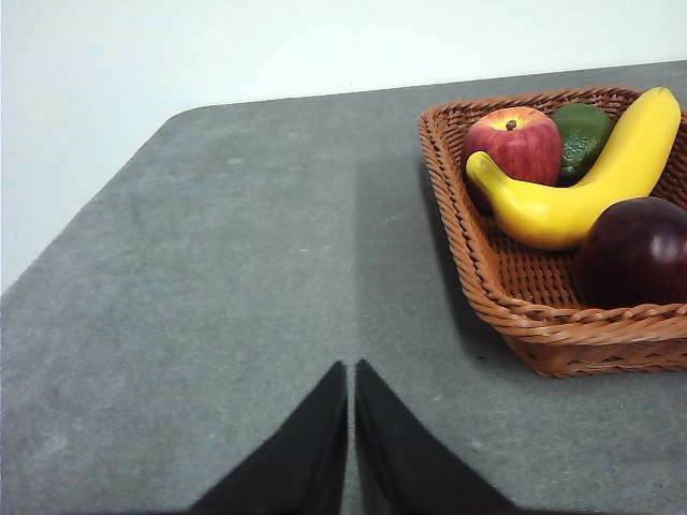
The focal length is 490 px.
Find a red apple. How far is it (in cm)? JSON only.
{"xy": [521, 138], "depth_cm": 32.6}
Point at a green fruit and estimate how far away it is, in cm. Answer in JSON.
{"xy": [585, 126], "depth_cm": 36.6}
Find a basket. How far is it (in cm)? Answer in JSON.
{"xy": [519, 287], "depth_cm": 30.0}
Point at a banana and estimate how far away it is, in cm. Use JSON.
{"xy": [544, 217], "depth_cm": 29.2}
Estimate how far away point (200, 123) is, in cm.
66.4
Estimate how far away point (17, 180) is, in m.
0.758
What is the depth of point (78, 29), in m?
0.651
